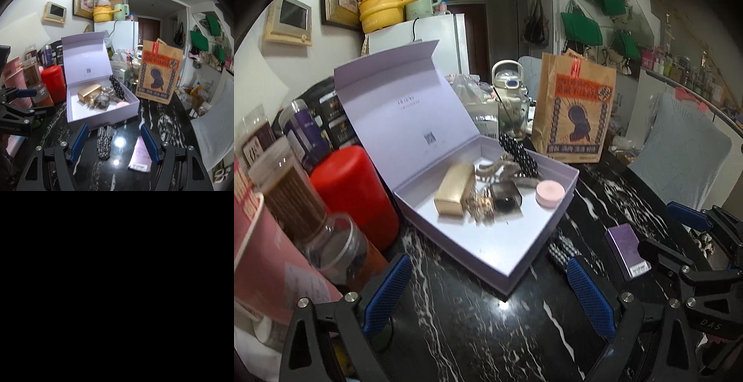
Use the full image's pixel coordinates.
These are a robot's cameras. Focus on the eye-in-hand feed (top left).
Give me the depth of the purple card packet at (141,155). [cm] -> The depth is 18.4 cm.
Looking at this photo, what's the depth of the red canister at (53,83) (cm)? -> About 31.1 cm from the camera.
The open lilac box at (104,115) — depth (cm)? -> I'd say 25.4 cm.
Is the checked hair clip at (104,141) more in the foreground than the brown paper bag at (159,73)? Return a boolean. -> True
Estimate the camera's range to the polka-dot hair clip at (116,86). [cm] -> Around 33.8 cm.
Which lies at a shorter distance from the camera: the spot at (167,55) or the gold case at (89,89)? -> The spot at (167,55) is closer to the camera.
